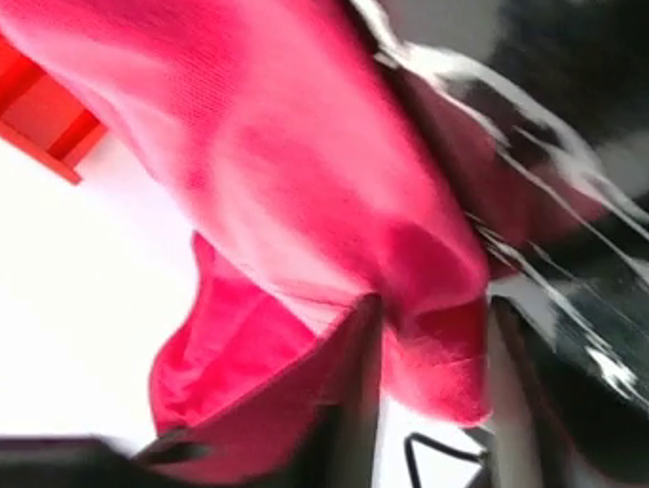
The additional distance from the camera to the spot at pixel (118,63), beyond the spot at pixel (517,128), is 0.027 m.
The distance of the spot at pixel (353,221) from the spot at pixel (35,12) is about 0.058 m.
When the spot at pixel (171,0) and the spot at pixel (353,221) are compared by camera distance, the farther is the spot at pixel (353,221).
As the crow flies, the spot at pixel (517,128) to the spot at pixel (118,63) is 0.059 m.
